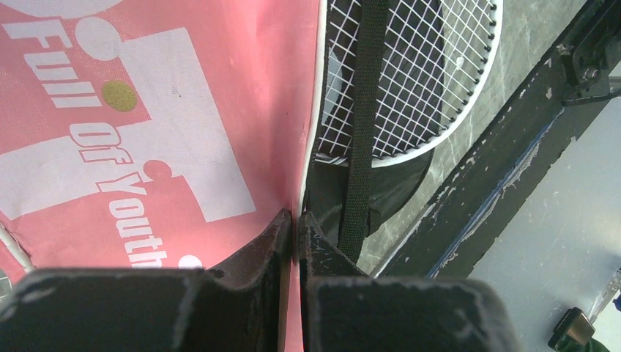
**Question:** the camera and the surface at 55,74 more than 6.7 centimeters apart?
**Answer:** yes

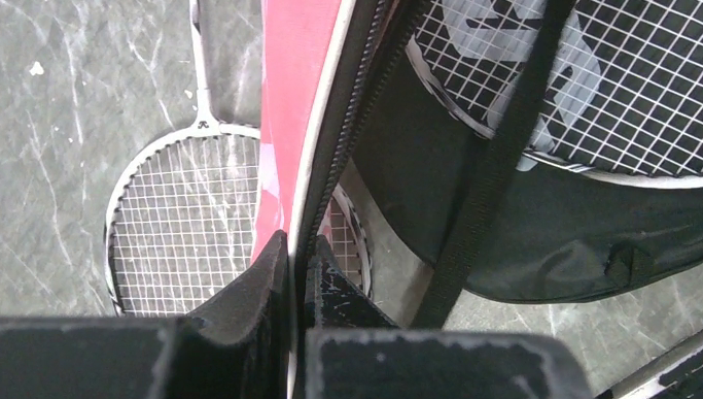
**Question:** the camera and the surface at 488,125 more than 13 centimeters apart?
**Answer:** yes

